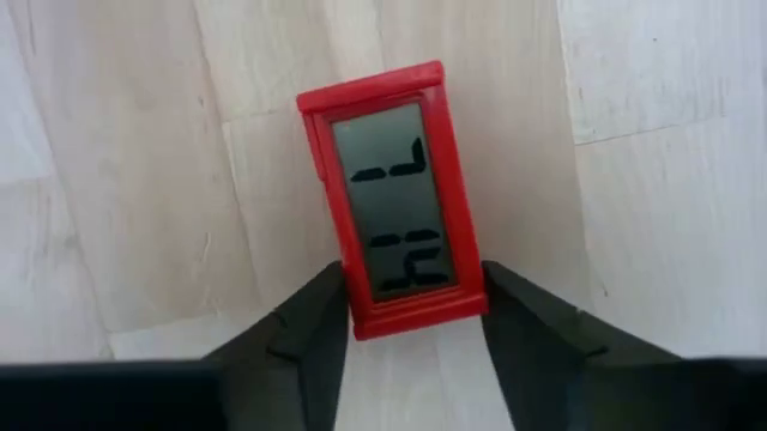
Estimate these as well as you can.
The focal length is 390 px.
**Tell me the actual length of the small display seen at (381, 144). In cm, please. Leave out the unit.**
4.5

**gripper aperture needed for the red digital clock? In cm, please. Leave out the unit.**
3.2

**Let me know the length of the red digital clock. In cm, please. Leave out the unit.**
6.0

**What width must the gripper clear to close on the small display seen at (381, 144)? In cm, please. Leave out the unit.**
2.1

